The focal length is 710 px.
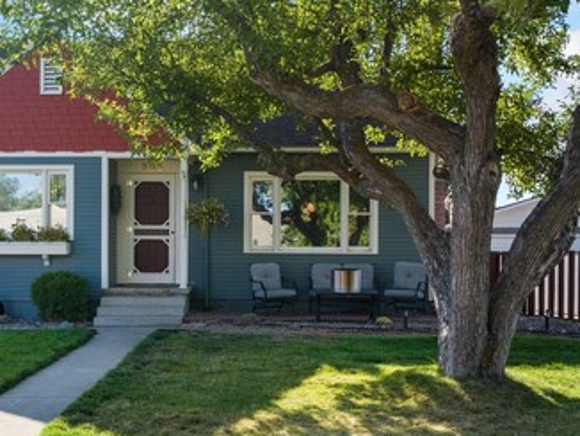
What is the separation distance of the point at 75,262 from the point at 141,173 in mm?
2353

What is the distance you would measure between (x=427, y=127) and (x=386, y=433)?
3.30 meters

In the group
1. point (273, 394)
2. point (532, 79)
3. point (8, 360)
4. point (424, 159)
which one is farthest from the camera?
point (424, 159)

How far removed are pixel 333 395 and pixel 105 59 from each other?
18.2ft

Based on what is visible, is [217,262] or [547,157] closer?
[547,157]

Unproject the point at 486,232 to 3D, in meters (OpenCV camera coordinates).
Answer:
(1.98, 0.15, 7.43)

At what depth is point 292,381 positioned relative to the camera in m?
7.65

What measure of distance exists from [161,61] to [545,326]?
814 cm

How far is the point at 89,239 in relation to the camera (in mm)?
13606

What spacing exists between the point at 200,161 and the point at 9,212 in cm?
405

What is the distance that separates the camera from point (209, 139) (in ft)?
37.9

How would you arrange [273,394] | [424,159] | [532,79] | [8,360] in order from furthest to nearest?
[424,159] > [532,79] > [8,360] > [273,394]

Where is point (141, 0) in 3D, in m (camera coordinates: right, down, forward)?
(-1.82, -2.64, 8.70)

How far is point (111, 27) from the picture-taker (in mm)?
9843

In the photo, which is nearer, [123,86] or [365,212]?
[123,86]

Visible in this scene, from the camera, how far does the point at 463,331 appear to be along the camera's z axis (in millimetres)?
7545

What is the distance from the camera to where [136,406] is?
20.8 feet

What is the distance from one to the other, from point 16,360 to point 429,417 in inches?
202

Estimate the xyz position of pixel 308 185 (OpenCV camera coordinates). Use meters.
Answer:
(0.35, -0.63, 14.46)

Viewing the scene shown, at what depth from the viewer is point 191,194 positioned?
14231 millimetres

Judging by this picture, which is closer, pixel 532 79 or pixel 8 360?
pixel 8 360

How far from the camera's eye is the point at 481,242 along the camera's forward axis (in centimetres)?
742

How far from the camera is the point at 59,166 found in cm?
1364
